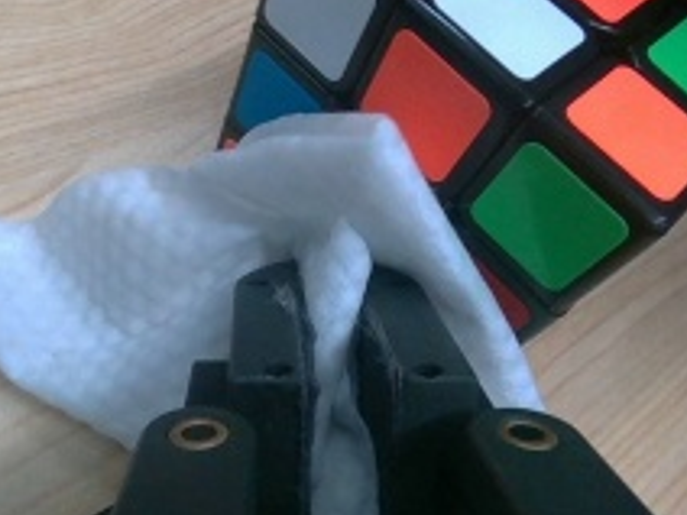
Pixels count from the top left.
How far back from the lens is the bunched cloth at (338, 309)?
8.6 cm
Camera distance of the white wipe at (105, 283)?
9.5 cm
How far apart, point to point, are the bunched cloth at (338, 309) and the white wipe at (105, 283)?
3.4 cm
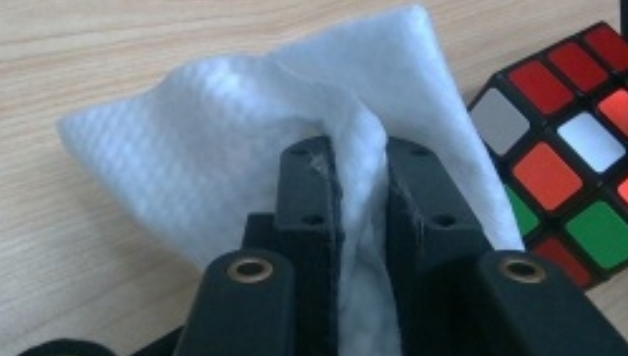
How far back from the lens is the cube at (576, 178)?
13.1 cm
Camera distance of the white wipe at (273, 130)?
9.4 cm
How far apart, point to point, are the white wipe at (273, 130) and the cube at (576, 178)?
7.9 cm
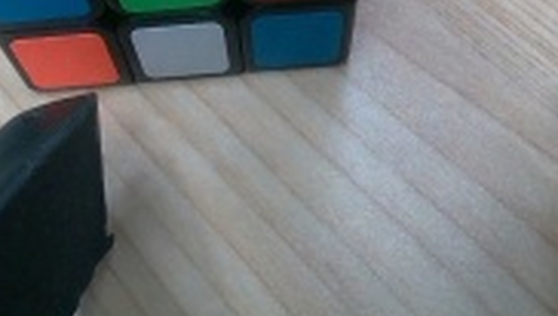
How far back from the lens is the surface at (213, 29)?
9.1 cm
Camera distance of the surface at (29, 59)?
9.3 cm
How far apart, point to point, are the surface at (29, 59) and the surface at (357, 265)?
5.6 cm
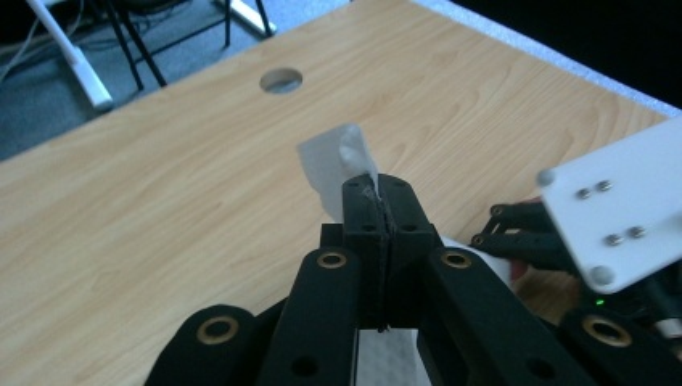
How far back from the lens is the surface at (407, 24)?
46.3 cm
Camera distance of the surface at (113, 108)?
131.0 cm
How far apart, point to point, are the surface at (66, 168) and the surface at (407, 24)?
42.6 cm
